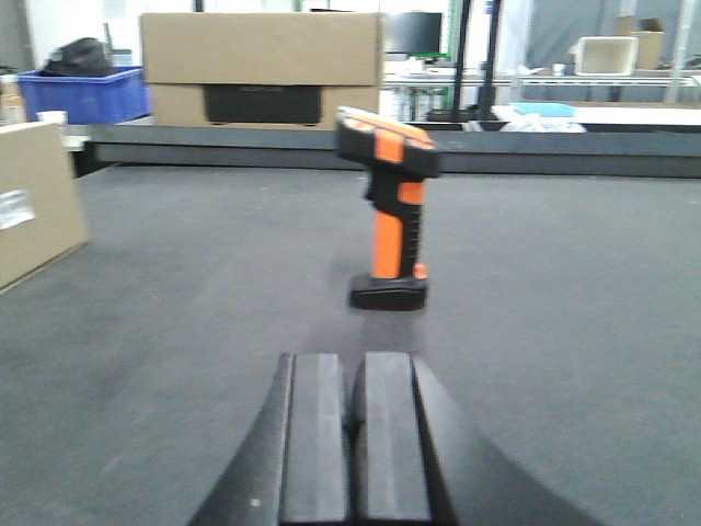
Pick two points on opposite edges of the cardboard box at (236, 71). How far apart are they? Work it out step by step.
Physical size ≈ 49.1 cm
Opposite edges: (145, 71), (380, 71)
Size in the image = 380 - 145 = 235 px
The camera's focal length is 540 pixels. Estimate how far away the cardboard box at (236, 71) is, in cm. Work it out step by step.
Depth = focal length × physical size / size in the image = 540 × 49.1 / 235 = 112.8 cm
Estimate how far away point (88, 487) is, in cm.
31.2
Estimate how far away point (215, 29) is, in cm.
109.8
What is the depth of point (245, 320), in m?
0.51
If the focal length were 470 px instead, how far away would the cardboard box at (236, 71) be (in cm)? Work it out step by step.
Depth = focal length × physical size / size in the image = 470 × 49.1 / 235 = 98.2 cm
